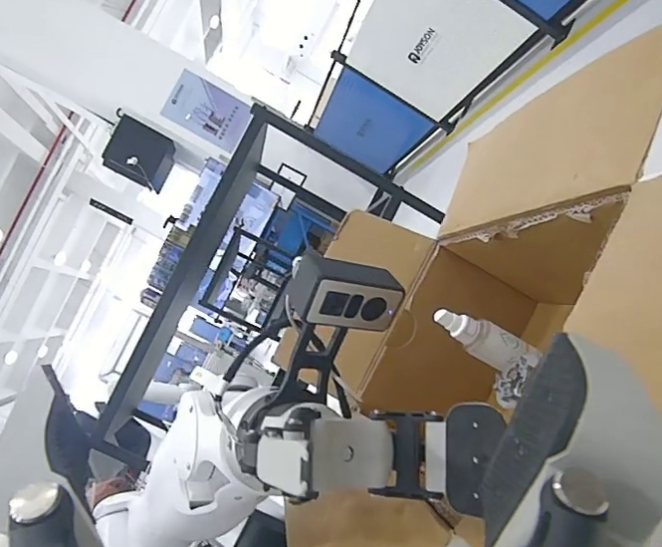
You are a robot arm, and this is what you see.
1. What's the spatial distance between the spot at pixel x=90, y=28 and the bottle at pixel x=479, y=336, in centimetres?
~344.9 cm
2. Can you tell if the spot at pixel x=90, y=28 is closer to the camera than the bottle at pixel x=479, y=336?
no
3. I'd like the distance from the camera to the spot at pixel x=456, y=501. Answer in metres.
About 0.244 m from the camera.
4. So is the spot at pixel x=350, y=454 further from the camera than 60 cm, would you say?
no
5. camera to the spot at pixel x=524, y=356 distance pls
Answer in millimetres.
I'd say 474 mm.
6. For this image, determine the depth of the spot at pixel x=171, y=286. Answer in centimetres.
Roughly 96.3 cm.
